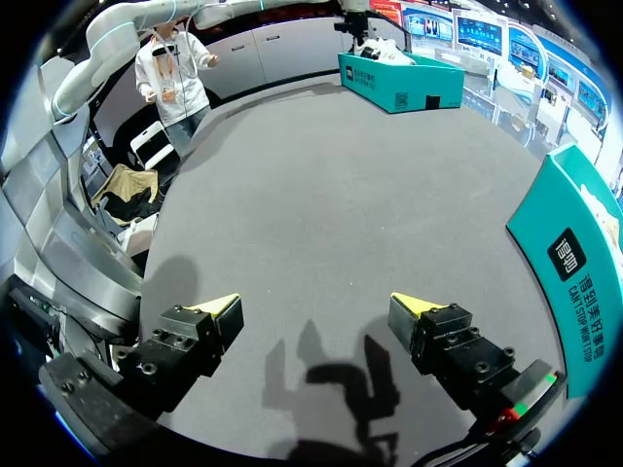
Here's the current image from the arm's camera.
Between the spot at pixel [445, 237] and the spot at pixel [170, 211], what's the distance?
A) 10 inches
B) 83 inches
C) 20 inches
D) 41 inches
C
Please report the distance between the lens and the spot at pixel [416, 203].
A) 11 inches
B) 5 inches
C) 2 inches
A
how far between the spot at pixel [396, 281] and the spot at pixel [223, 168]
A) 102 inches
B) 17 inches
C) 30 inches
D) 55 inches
B
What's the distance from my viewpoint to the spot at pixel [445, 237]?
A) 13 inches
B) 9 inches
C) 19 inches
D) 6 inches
B
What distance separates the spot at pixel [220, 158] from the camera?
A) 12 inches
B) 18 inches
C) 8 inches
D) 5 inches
B
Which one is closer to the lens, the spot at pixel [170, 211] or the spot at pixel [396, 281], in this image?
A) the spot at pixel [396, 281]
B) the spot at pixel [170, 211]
A
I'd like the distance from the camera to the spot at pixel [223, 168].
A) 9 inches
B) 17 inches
B
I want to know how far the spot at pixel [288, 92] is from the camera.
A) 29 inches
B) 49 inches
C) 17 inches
A
